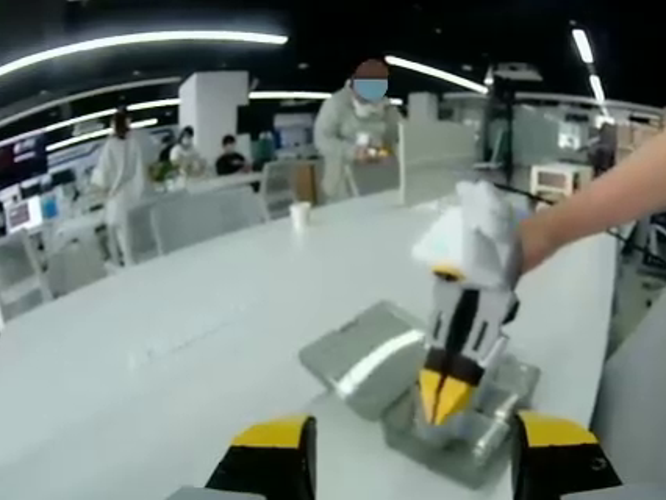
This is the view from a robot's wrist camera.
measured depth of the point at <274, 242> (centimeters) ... 105.3
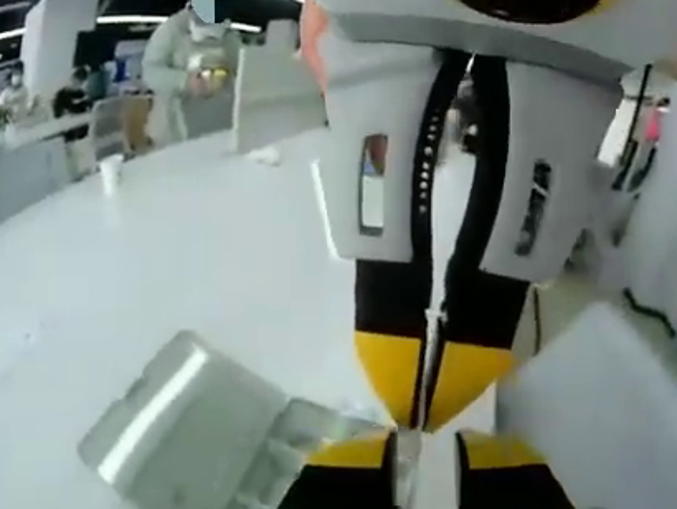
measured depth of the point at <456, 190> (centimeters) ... 102.0
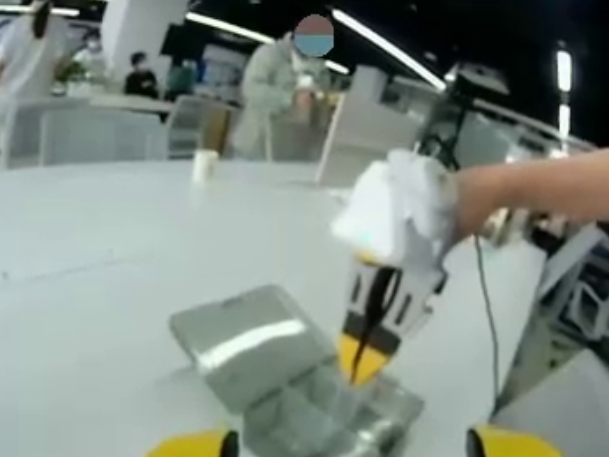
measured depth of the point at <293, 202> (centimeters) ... 114.1
